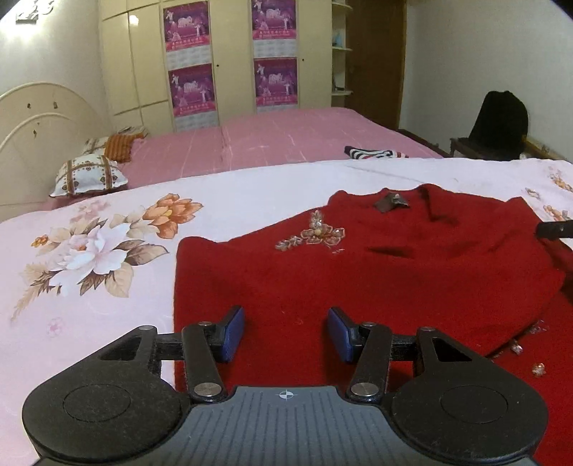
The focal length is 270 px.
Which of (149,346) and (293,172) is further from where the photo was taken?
(293,172)

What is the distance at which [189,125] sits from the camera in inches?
83.71

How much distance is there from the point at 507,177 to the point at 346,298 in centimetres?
48.6

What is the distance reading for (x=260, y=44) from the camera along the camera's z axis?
1.817 metres

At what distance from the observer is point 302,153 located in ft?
3.345

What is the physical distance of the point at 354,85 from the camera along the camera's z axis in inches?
102.77

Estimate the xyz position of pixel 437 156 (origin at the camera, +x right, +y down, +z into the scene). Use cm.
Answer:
(68.7, -41.7, 102.9)

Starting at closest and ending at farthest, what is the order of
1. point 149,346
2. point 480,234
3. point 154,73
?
point 149,346, point 480,234, point 154,73

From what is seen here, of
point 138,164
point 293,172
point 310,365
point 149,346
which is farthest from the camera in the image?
point 138,164

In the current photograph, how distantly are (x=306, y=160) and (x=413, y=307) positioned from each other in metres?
0.896

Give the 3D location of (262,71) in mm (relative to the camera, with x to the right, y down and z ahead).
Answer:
(-211, -1561, 1984)

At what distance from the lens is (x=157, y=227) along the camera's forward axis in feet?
0.866

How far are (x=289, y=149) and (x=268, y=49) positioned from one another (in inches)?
60.77

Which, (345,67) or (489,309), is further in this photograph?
(345,67)

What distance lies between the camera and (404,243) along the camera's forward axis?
0.227 m

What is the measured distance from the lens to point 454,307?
0.156 meters

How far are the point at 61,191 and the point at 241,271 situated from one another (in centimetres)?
115.0

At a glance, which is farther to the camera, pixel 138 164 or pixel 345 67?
pixel 345 67

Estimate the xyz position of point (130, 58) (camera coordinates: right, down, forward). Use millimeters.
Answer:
(-1324, -1609, 1549)

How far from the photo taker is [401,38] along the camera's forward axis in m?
2.271

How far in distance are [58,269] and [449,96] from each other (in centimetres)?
324.1

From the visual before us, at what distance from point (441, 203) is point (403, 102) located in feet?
11.495

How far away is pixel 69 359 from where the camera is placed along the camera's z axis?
139mm
